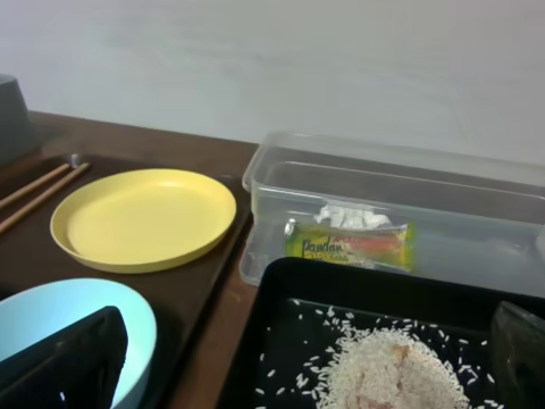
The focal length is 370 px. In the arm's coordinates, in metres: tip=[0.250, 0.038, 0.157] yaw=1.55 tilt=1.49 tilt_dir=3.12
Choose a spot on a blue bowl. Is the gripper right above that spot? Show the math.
Blue bowl: pixel (44, 308)
Where the gripper would land: below the image
Gap right in the image ≈ -0.170 m
Gap up in the image ≈ 0.116 m
Image right, in the arm's axes = (cos(yaw), sin(yaw)) = (cos(1.55), sin(1.55)) = (0.021, 1.000)
Image up, in the arm's axes = (-sin(yaw), cos(yaw)) = (-1.000, 0.021)
Move = gap right × image right + gap up × image up = -0.170 × (0.021, 1.000) + 0.116 × (-1.000, 0.021) = (-0.120, -0.168) m
New position = tip + move = (0.250, 0.038) + (-0.120, -0.168) = (0.130, -0.130) m
Distance to move = √((-0.120)² + (-0.168)²) = 0.206 m
Lined up (within 0.02 m)? 0.206 ≥ 0.02, so no
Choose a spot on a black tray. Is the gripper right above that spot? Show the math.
Black tray: pixel (387, 297)
Where the gripper would land: below the image
Gap right in the image ≈ 0.080 m
Gap up in the image ≈ 0.165 m
Image right, in the arm's axes = (cos(yaw), sin(yaw)) = (cos(1.55), sin(1.55)) = (0.021, 1.000)
Image up, in the arm's axes = (-sin(yaw), cos(yaw)) = (-1.000, 0.021)
Move = gap right × image right + gap up × image up = 0.080 × (0.021, 1.000) + 0.165 × (-1.000, 0.021) = (-0.163, 0.083) m
New position = tip + move = (0.250, 0.038) + (-0.163, 0.083) = (0.087, 0.121) m
Distance to move = √((-0.163)² + 0.083²) = 0.183 m
Lined up (within 0.02 m)? 0.183 ≥ 0.02, so no
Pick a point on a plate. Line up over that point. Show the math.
Plate: pixel (148, 217)
Where the gripper would land: below the image
Gap right in the image ≈ -0.162 m
Gap up in the image ≈ 0.279 m
Image right, in the arm's axes = (cos(yaw), sin(yaw)) = (cos(1.55), sin(1.55)) = (0.021, 1.000)
Image up, in the arm's axes = (-sin(yaw), cos(yaw)) = (-1.000, 0.021)
Move = gap right × image right + gap up × image up = -0.162 × (0.021, 1.000) + 0.279 × (-1.000, 0.021) = (-0.282, -0.156) m
New position = tip + move = (0.250, 0.038) + (-0.282, -0.156) = (-0.032, -0.118) m
Distance to move = √((-0.282)² + (-0.156)²) = 0.322 m
Lined up to begin with (within 0.02 m)? 0.322 ≥ 0.02, so no
